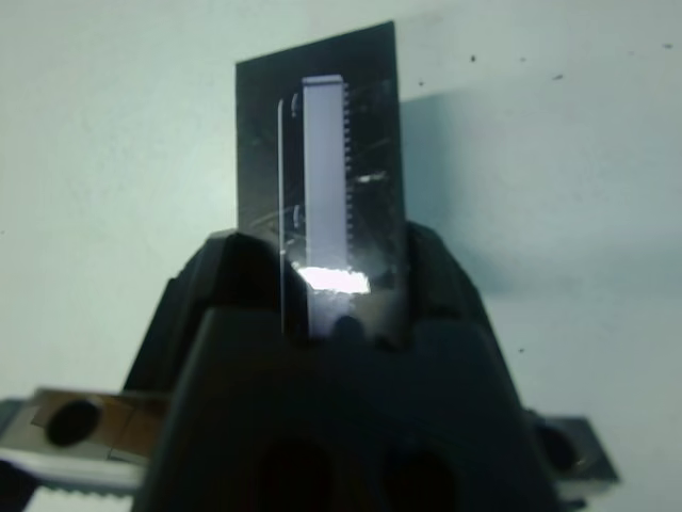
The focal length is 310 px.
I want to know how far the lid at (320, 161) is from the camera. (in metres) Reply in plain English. The camera is 0.102 meters from the lid at (320, 161).
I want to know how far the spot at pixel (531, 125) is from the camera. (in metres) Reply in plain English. The camera is 0.120 meters from the spot at pixel (531, 125).
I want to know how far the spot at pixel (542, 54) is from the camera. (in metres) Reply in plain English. The camera is 0.116 meters from the spot at pixel (542, 54).
